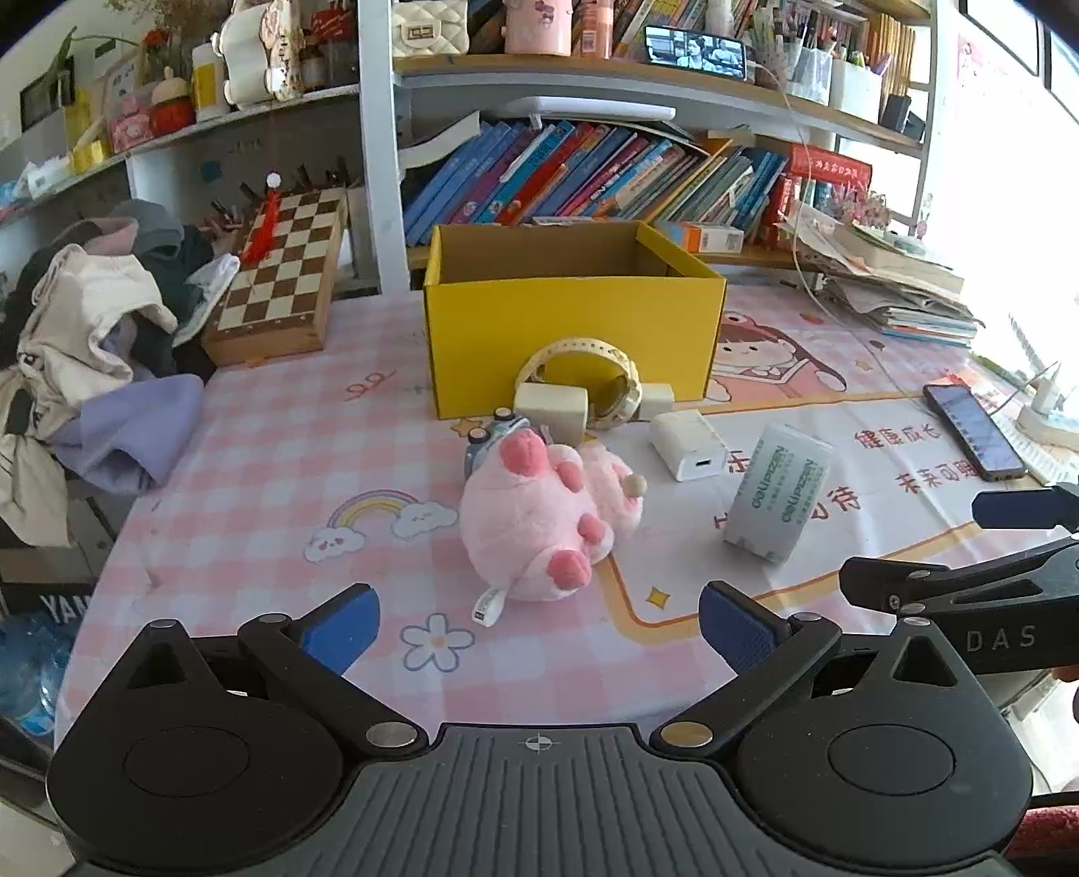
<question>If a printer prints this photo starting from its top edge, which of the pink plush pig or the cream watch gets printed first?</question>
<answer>The cream watch.</answer>
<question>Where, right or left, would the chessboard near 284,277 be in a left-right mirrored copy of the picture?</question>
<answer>Right.</answer>
